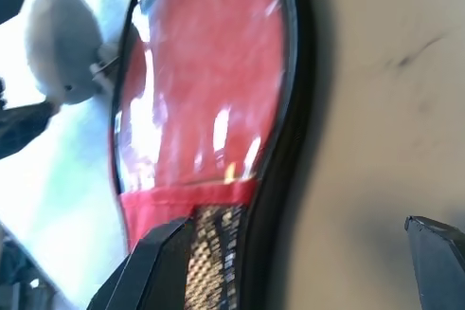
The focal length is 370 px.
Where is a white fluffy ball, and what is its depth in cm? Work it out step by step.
Location: (63, 43)
Opposite edges: (27, 62), (99, 29)
Size in the image = √((99 - 27)² + (62 - 29)²) = 79 px
Real size ≈ 6.7 cm
Distance = focal length × real size / size in the image = 370 × 6.7 / 79 = 31.4 cm
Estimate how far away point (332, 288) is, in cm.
17.9
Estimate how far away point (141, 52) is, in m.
0.282
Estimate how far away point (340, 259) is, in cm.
17.8
